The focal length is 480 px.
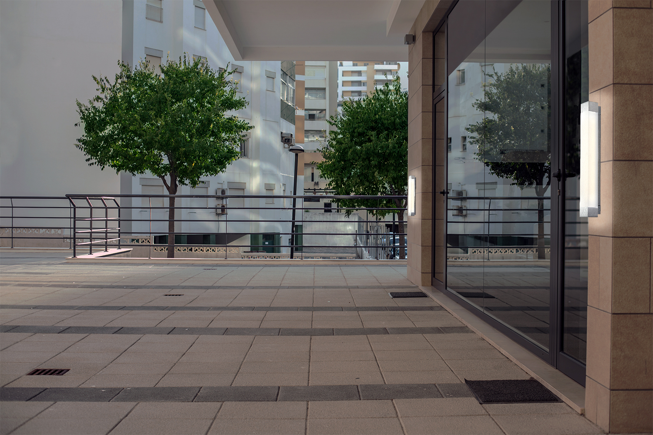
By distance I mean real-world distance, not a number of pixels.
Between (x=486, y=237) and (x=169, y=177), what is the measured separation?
54.8 feet

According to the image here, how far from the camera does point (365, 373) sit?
272 cm

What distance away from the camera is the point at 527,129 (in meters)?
3.07

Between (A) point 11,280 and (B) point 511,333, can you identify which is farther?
(A) point 11,280

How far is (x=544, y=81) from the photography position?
2.85 m

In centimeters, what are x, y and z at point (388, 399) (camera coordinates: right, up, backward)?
(30, -88, -235)

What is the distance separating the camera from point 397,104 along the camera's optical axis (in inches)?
789

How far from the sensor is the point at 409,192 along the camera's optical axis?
6004 mm

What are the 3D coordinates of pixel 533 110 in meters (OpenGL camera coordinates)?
(1.28, 0.66, -3.00)

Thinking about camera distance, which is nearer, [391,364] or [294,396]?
[294,396]

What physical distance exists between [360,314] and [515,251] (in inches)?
59.7

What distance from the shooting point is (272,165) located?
25.2 meters

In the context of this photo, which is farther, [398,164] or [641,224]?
[398,164]

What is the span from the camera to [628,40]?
1.93 meters

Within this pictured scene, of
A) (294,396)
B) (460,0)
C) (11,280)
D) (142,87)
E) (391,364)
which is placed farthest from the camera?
(142,87)

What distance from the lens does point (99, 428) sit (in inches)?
79.2

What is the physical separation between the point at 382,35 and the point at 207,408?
665cm

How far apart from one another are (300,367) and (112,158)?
11.9m

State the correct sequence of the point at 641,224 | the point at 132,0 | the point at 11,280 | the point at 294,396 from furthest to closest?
the point at 132,0 → the point at 11,280 → the point at 294,396 → the point at 641,224

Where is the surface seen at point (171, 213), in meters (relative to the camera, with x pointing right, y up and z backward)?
(-4.25, 0.11, -13.27)

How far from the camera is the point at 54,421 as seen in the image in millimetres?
2078

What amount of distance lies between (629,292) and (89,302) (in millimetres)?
4438

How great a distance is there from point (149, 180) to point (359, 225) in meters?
10.1
